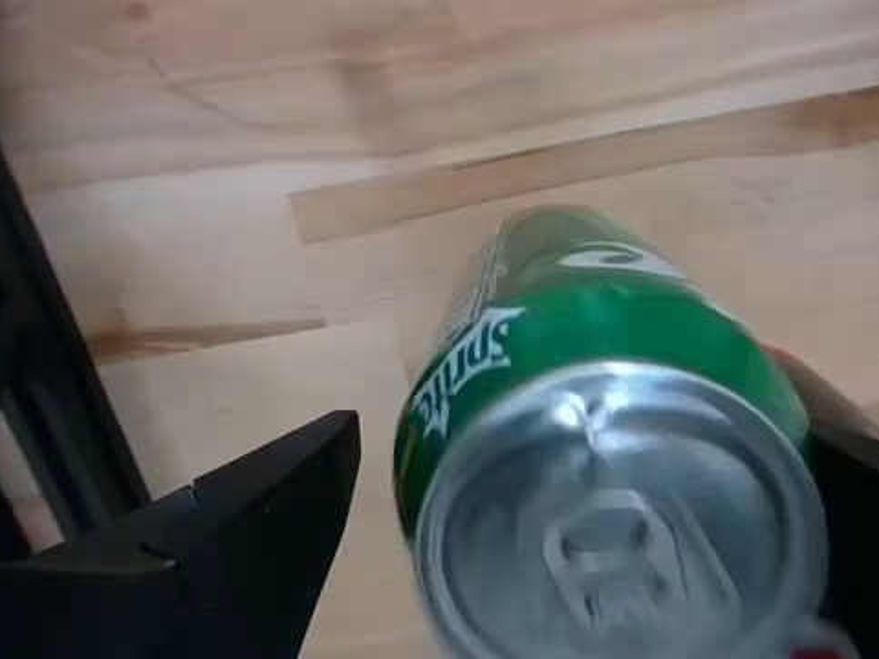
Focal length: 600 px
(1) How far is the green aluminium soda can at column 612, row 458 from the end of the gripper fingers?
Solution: 36 mm
